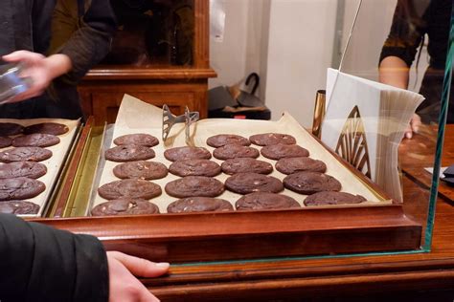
I'd like the distance from the camera to the brown cookie located at (124, 207). In metres, please. Answer: 1.07
is the wooden serving tray located at (238, 226) behind pixel (130, 58) depth-wise Answer: Nope
Out of the tray of cookies located at (230, 193) and pixel (288, 55), which is closer in? Answer: tray of cookies located at (230, 193)
Is pixel (227, 89) less than 2m from the camera? Answer: Yep
distance camera pixel (268, 79)
In metres, please. Answer: 1.45
